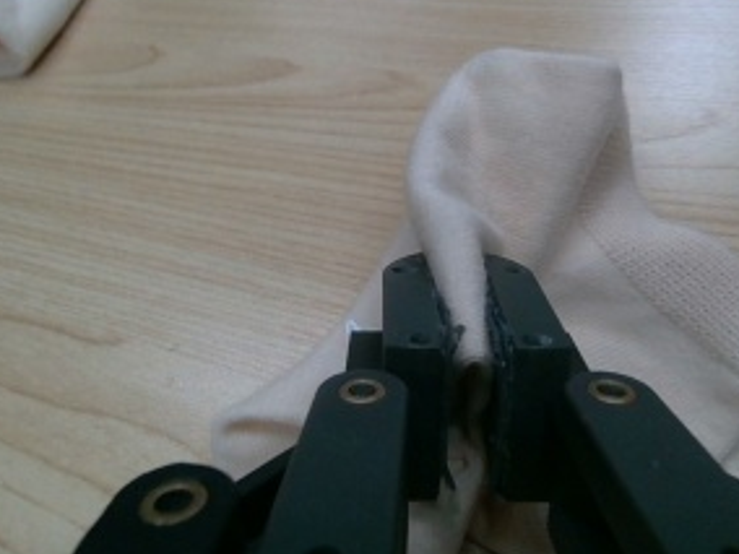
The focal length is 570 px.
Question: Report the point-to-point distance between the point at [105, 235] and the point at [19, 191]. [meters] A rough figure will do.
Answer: 0.04 metres.

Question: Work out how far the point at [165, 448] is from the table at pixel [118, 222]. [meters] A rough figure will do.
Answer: 0.07 metres.

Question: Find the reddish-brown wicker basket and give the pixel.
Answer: I'd need a view that shows the reddish-brown wicker basket, and this one doesn't.

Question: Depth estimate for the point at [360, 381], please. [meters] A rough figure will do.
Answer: 0.07 metres.

